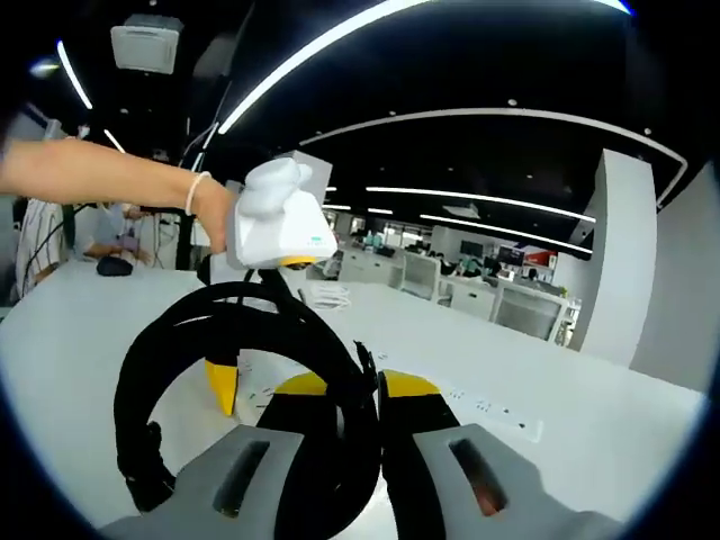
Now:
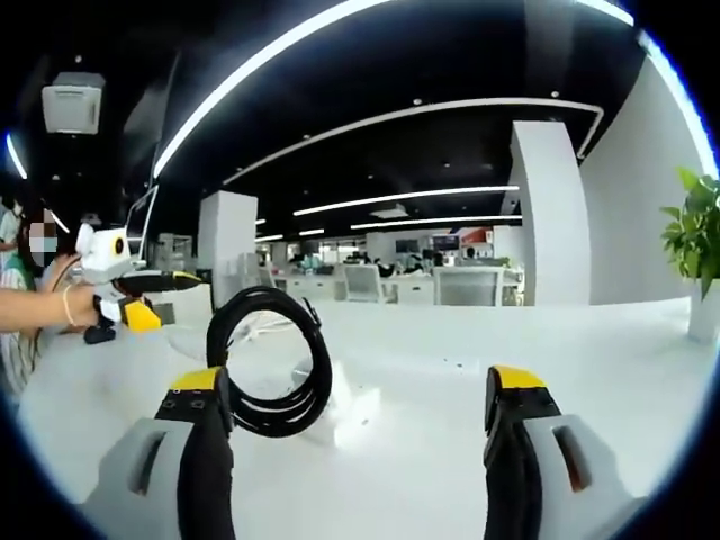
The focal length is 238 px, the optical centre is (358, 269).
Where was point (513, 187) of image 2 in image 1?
[589, 218]
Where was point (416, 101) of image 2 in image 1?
[511, 102]
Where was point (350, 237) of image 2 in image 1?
[417, 226]
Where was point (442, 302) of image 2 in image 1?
[497, 319]
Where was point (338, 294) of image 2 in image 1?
[392, 280]
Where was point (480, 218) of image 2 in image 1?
[549, 241]
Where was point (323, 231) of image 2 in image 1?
[391, 212]
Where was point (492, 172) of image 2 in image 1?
[570, 196]
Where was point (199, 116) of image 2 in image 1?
[282, 73]
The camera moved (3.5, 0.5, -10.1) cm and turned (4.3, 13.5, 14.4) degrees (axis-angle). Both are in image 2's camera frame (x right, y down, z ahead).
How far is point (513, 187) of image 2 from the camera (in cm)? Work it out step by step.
In image 1: (589, 218)
Lens distortion: too large to triangulate
Depth ≈ 369.3 cm
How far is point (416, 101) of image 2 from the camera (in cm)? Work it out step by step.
In image 1: (511, 102)
Lens distortion: too large to triangulate
Depth ≈ 190.5 cm
